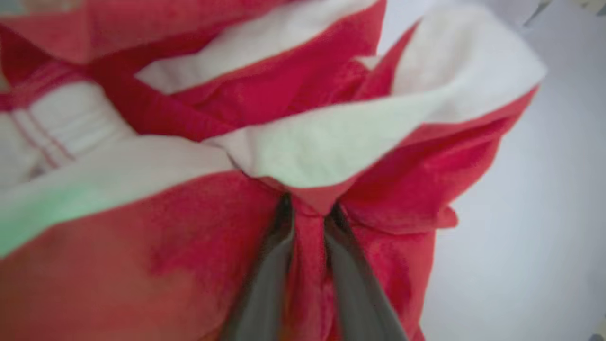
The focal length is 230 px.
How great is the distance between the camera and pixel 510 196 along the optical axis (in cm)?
19.2

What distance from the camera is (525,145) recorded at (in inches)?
7.54

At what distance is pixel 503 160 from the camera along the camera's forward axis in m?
0.192

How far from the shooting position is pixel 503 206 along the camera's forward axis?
0.190 meters

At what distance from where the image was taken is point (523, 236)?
0.192 meters

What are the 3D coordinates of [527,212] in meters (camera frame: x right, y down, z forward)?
(0.196, 0.028, 0.194)

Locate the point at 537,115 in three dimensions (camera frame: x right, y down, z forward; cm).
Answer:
(20.2, -5.6, 19.0)

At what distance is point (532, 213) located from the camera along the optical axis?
0.195 meters

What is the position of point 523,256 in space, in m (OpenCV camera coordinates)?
(0.188, 0.065, 0.190)

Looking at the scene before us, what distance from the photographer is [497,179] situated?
0.192 metres

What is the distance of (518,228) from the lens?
0.192 meters

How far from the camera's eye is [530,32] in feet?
0.601
